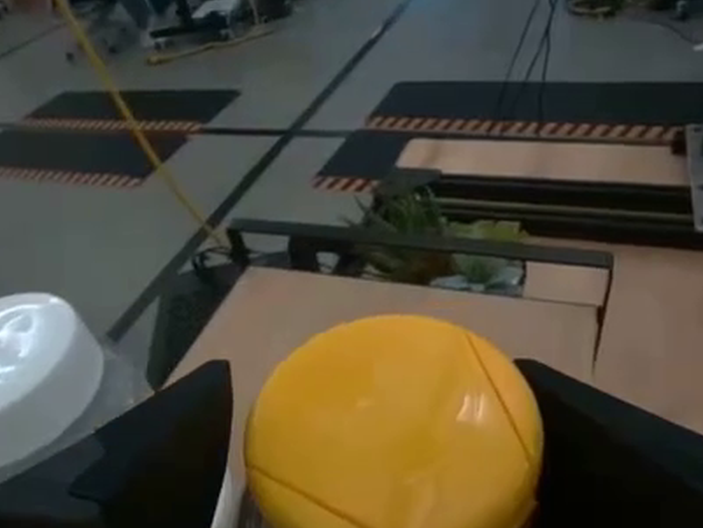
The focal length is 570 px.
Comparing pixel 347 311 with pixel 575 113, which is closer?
pixel 347 311

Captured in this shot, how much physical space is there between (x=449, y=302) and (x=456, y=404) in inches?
8.35

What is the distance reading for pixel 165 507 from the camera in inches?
2.82

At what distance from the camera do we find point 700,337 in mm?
435

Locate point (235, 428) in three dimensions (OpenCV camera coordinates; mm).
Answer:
(-53, 75, 252)

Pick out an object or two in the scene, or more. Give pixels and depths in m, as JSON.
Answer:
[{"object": "yellow cap", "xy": [393, 428], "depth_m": 0.081}]

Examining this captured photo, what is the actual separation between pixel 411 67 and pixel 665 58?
48.85 inches

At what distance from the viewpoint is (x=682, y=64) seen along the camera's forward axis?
2.763 meters

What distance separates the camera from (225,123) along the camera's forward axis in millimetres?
3003

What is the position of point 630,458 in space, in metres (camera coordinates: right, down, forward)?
(0.035, 0.024, 0.071)

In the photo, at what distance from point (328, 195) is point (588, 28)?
6.582 feet

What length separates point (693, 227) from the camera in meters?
0.505

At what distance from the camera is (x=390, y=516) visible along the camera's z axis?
73 mm

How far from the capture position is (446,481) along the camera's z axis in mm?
76

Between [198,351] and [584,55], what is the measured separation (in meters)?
3.201

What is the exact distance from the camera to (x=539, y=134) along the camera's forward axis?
2445 millimetres

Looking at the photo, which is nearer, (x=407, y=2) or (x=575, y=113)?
(x=575, y=113)

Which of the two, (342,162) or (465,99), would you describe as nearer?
(342,162)
